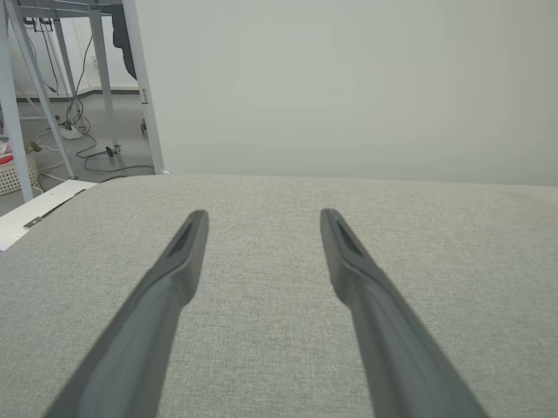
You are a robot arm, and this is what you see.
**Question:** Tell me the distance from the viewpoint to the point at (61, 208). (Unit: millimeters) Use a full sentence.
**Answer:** The z-distance from the camera to the point at (61, 208) is 409 millimeters.

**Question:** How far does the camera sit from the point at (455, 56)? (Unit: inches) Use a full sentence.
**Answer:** Seen from the camera, the point at (455, 56) lies at a depth of 22.3 inches.

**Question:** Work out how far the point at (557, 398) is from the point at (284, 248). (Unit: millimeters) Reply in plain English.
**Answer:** Straight-line distance, the point at (557, 398) to the point at (284, 248): 234 millimeters.

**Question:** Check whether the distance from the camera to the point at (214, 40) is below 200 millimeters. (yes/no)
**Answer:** No

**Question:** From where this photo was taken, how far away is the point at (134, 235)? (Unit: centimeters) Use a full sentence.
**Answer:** The distance between the lens and the point at (134, 235) is 32.7 centimeters.

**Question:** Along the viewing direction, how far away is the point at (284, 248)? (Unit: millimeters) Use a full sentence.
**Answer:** Along the camera's viewing axis, the point at (284, 248) is 313 millimeters out.

